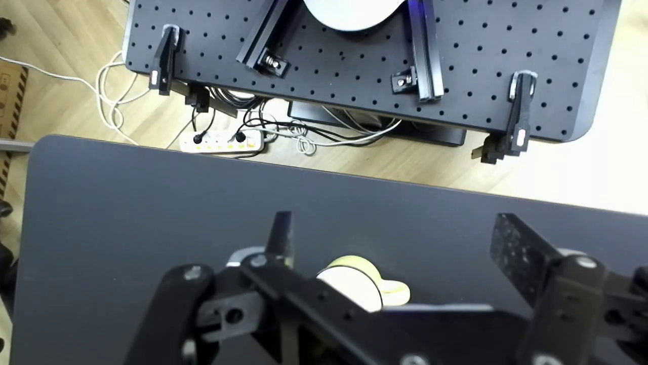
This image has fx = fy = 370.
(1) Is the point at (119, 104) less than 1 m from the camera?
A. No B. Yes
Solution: A. No
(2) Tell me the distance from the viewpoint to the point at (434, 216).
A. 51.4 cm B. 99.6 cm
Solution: A. 51.4 cm
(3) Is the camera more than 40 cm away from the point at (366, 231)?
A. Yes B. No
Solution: A. Yes
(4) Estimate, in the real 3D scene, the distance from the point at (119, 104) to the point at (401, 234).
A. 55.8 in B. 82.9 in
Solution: A. 55.8 in
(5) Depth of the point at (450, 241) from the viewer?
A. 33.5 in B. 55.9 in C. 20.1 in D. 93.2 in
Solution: C. 20.1 in
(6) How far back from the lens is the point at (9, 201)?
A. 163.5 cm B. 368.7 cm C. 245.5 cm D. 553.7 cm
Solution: A. 163.5 cm
